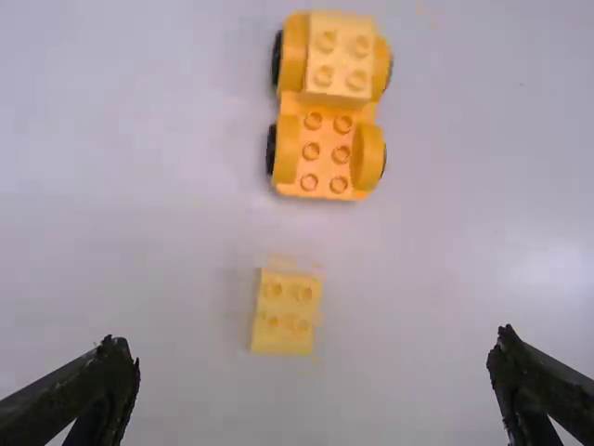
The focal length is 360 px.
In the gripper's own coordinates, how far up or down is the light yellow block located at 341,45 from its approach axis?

up: 2.9 in

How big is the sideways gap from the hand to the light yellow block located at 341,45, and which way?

right: 0.6 in

